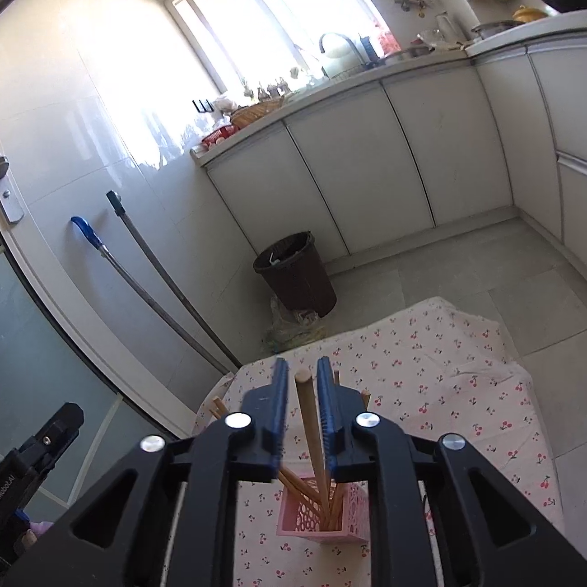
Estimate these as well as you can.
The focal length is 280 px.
Please report the distance between the lens and the bin. Tell me briefly.

In camera coordinates, the bin has a depth of 958 millimeters.

Does the width of the bin exceed 100 millimeters?

Yes

What's the depth to the pink lattice holder? Tell me briefly.

In this image, the depth of the pink lattice holder is roughly 237 millimeters.

